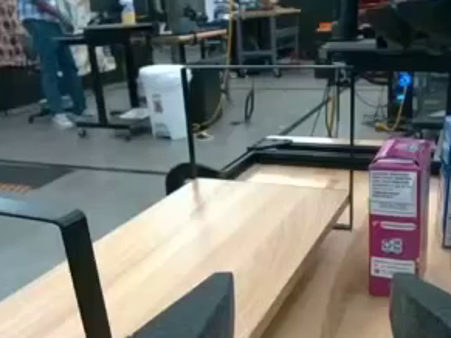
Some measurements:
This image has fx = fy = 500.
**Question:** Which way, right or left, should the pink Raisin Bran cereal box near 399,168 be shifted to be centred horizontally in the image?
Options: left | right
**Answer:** left

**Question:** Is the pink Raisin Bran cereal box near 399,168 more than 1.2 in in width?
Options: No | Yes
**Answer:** Yes

